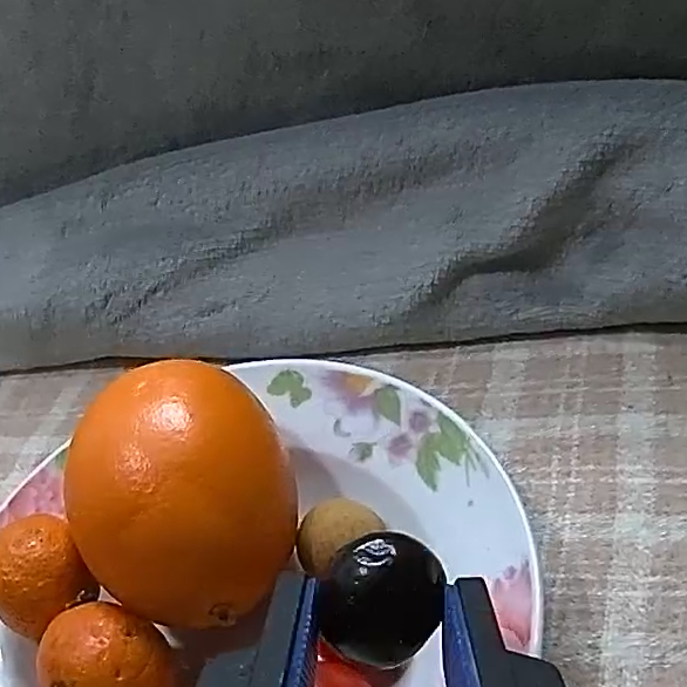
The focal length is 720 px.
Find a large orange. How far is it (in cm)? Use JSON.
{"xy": [181, 481], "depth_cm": 16.9}
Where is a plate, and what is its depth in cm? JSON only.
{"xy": [369, 439], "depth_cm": 21.4}
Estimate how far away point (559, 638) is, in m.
0.182
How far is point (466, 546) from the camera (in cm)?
18.0
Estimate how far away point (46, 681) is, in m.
0.166
